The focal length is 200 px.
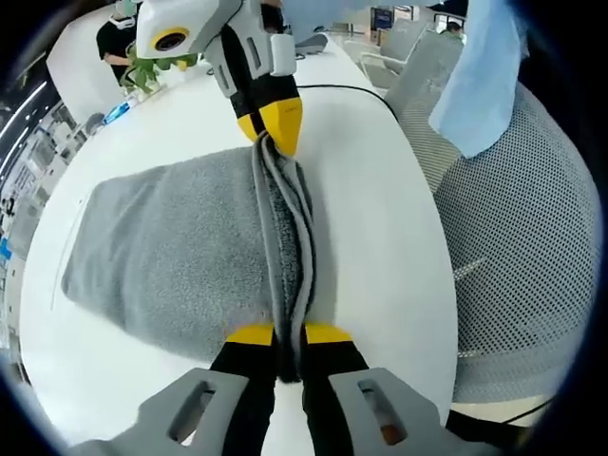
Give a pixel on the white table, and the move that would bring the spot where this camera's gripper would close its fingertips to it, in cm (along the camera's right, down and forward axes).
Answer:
(380, 218), offset (7.1, -6.1, 3.3)

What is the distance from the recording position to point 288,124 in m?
0.132

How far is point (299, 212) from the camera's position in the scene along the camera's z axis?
5.40 inches

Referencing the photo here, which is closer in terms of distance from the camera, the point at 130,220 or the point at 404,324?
the point at 404,324

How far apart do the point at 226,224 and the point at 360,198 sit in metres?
0.113

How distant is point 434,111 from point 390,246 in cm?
16.7

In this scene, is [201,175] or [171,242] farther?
[201,175]

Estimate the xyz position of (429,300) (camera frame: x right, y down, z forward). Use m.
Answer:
(0.099, 0.051, 0.122)

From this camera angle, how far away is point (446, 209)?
17.3 cm

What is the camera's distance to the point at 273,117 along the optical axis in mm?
126

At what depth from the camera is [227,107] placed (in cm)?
28.0

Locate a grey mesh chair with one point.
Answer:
[532,238]

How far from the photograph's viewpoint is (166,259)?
5.33 inches

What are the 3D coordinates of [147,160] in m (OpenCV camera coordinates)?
(-0.235, -0.112, 0.236)

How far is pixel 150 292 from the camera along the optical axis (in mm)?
123

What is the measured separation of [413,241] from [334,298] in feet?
0.263

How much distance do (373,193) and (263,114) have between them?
11.4 cm

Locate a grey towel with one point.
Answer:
(172, 246)

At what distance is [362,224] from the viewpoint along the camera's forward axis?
6.14 inches

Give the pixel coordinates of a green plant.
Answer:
[152,70]
